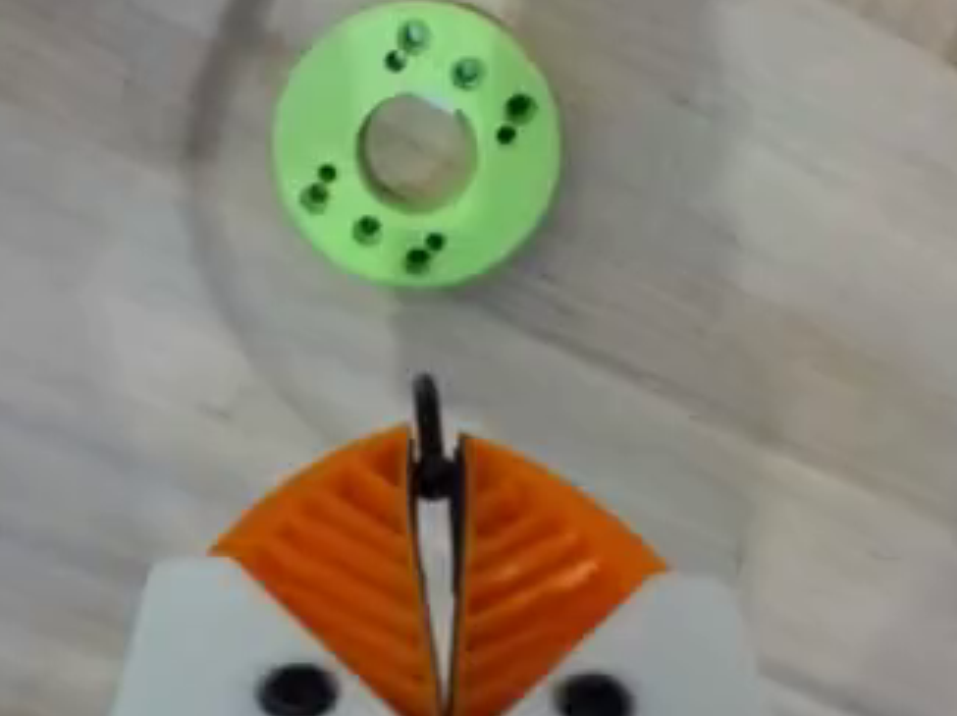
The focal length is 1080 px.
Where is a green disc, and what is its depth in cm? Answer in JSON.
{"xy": [422, 48], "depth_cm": 32.2}
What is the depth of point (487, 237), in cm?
34.1
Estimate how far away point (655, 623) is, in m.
0.15
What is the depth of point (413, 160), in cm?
35.0
